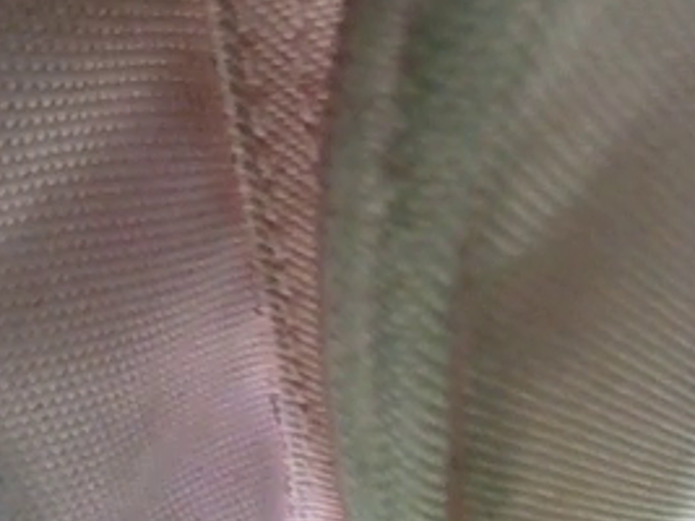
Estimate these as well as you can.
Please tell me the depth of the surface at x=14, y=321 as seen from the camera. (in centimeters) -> 7.0
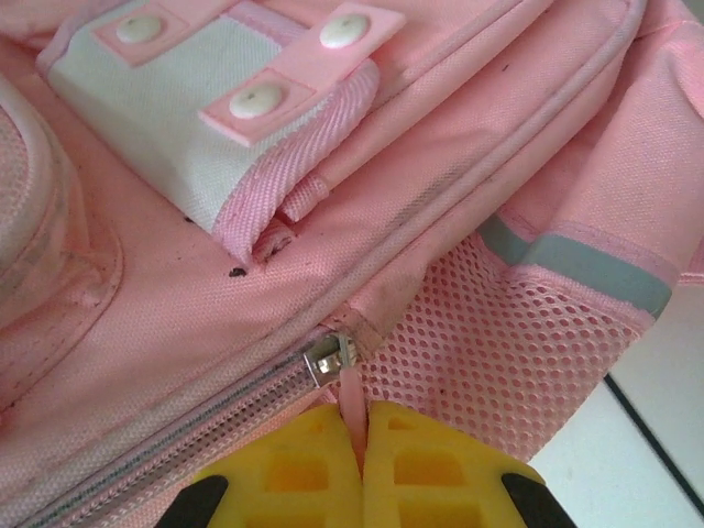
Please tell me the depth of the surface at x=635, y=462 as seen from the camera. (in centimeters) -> 16.1
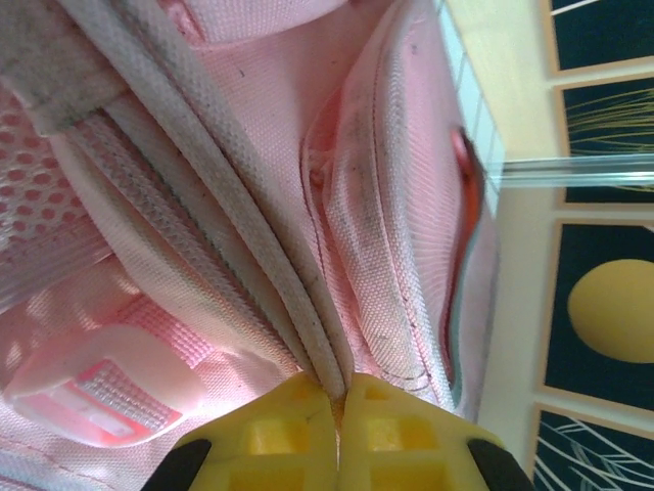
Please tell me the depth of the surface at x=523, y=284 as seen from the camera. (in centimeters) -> 78.1
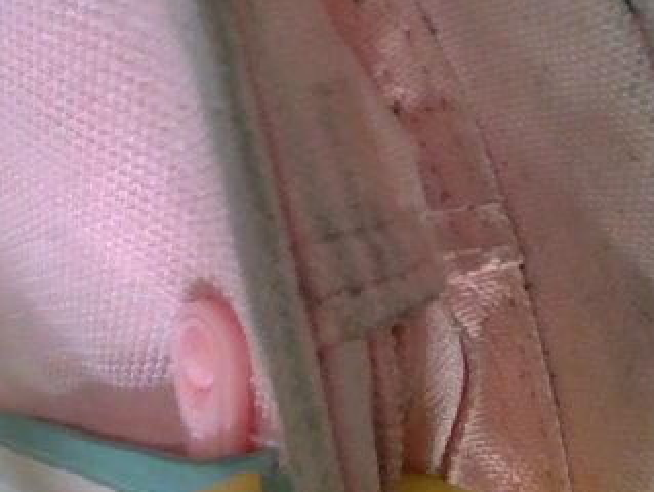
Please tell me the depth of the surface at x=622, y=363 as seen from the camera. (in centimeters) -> 10.7
